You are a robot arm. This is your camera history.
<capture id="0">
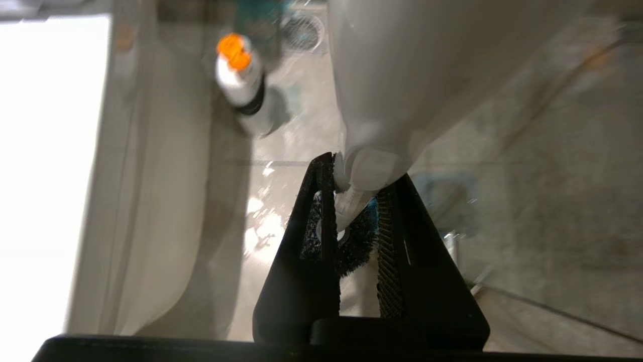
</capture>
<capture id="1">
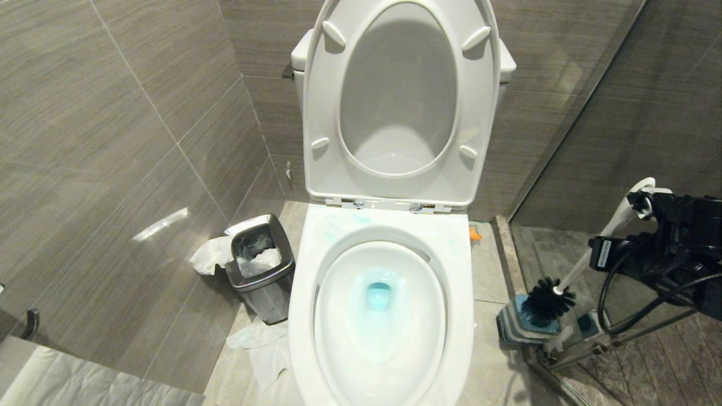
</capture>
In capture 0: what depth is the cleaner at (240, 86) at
450 millimetres
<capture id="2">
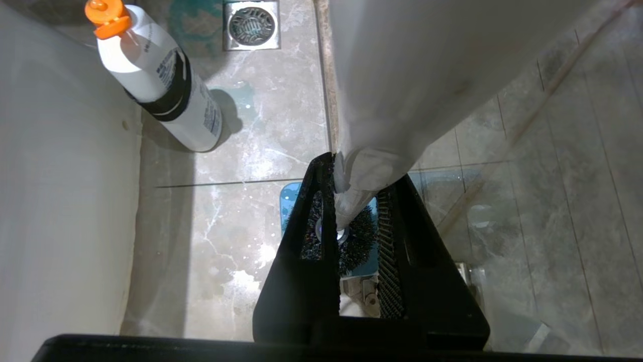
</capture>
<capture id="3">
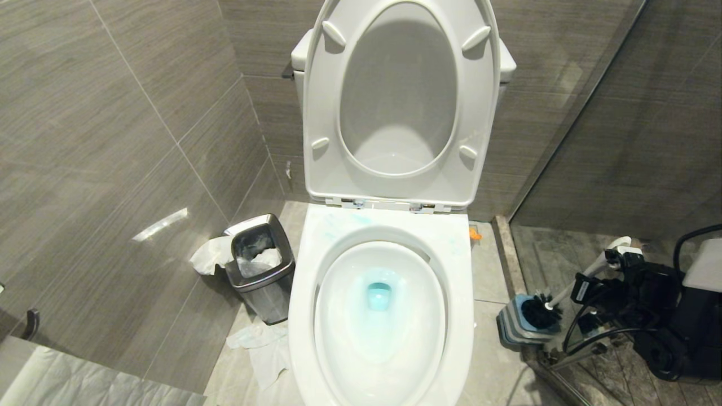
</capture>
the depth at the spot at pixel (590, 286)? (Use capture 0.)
625 millimetres
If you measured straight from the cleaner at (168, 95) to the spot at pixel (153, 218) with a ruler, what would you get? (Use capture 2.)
220 millimetres
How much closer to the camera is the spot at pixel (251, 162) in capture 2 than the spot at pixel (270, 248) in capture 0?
113 millimetres
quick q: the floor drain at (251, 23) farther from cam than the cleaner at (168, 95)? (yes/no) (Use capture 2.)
yes
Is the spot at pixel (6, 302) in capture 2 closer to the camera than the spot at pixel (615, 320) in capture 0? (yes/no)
yes
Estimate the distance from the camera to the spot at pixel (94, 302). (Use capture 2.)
401 millimetres
